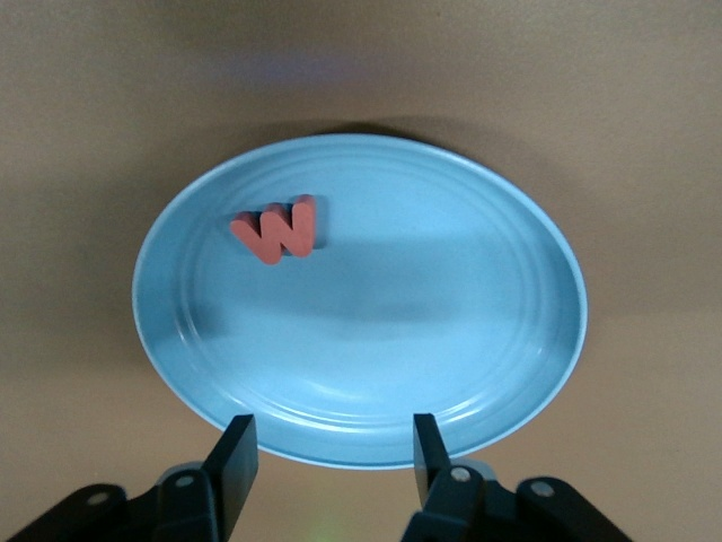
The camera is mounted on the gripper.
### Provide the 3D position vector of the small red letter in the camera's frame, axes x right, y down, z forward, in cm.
-3.4, -1.7, 17.9

